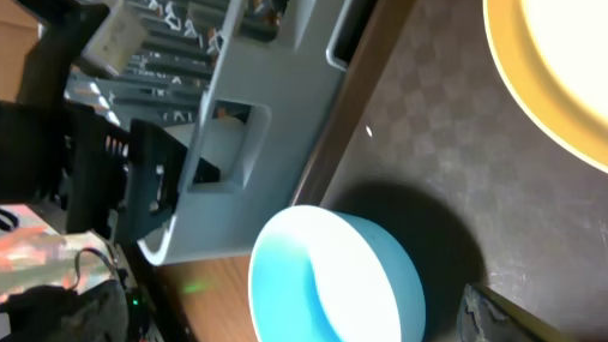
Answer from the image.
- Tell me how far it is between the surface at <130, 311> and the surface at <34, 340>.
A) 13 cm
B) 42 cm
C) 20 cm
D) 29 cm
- B
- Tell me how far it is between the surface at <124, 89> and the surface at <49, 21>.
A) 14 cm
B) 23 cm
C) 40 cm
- B
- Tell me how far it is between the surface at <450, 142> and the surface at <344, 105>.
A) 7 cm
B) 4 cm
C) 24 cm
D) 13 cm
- A
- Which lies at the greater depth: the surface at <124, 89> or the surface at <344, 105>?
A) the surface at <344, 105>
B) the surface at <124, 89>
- B
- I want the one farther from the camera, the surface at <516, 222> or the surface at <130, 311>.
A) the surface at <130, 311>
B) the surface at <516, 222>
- A
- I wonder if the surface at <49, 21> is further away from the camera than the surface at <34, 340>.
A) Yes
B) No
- A
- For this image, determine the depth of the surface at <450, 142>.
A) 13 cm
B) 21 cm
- B
